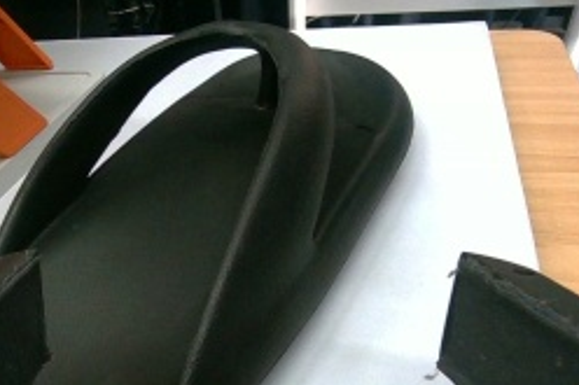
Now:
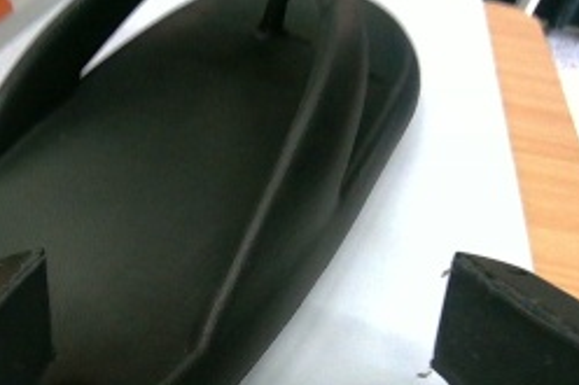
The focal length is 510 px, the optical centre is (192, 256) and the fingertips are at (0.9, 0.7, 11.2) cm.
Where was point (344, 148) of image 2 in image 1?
[312, 198]
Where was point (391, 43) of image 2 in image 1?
[380, 91]
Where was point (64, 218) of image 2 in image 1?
[75, 295]
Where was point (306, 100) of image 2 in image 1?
[264, 157]
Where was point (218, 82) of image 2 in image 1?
[217, 158]
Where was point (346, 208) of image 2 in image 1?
[329, 254]
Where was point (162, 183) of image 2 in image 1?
[161, 253]
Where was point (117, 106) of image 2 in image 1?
[125, 192]
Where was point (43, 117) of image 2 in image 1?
[62, 210]
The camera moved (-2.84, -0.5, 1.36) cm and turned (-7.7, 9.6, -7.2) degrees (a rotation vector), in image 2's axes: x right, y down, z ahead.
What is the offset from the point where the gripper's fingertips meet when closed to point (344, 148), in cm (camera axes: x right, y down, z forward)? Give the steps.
Same point in image 1: (312, 198)
Lens distortion: small
Corrected for the turn = (312, 198) rotated by (7.7, -9.6, 7.2) degrees = (237, 140)
Parallax in x = 237 - 344 = -107 px
Pixels from centre = 237 - 192 = 45 px
Depth = (focal length * move right - pixels from centre * move ahead) / parallax = (510 * (-2.84) - 45 * 1.36) / (-107) = (-1448.4 - 61.2) / (-107) = -1509.6 / (-107) = 14.1 cm
Right of the camera = (x - centre x) * depth / focal length = (344 - 192) * 14.1 / 510 = 4.2 cm
Down from the camera = (y - centre y) * depth / focal length = (148 - 256) * 14.1 / 510 = -3.0 cm
From the fingertips = (right, down, depth) - fingertips = (4.2, -3.0, 14.1) - (0.9, 0.7, 11.2) = (3.3, -3.7, 2.9) cm
Is that point where the fingertips would close? no
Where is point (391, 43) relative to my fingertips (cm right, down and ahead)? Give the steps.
Same point in image 1: (380, 91)
Lens distortion: small
Corrected for the turn = (380, 91) rotated by (7.7, -9.6, 7.2) degrees = (318, 42)
Parallax in x = 318 - 391 = -73 px
Pixels from centre = 318 - 192 = 126 px
Depth = (focal length * move right - pixels from centre * move ahead) / parallax = (510 * (-2.84) - 126 * 1.36) / (-73) = (-1448.4 - 171.36) / (-73) = -1619.76 / (-73) = 22.2 cm
Right of the camera = (x - centre x) * depth / focal length = (391 - 192) * 22.2 / 510 = 8.7 cm
Down from the camera = (y - centre y) * depth / focal length = (43 - 256) * 22.2 / 510 = -9.3 cm
From the fingertips = (right, down, depth) - fingertips = (8.7, -9.3, 22.2) - (0.9, 0.7, 11.2) = (7.8, -10.0, 11.0) cm
Is that point where the fingertips would close? no
